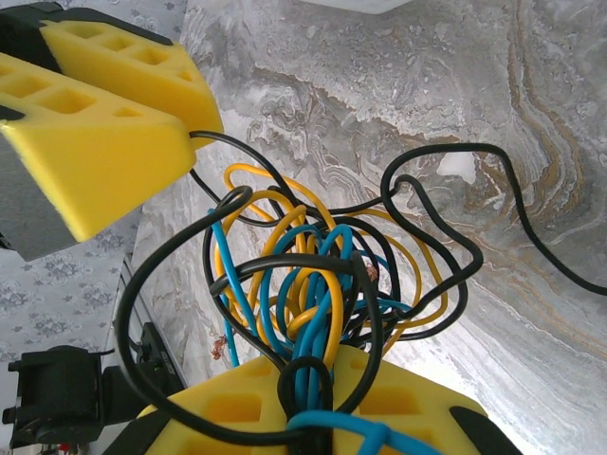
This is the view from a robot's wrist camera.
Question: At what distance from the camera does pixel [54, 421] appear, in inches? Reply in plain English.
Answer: Pixel [54, 421] appears at a camera distance of 13.4 in.

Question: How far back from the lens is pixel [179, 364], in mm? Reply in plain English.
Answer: The range from the camera to pixel [179, 364] is 423 mm.

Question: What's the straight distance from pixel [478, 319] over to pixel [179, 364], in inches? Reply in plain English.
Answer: A string stretched from pixel [478, 319] to pixel [179, 364] would measure 14.1 in.

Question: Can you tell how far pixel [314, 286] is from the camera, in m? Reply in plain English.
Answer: Pixel [314, 286] sits 0.088 m from the camera.

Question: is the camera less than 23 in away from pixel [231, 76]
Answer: yes

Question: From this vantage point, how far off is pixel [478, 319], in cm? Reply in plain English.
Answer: From the lens, pixel [478, 319] is about 16.4 cm away.

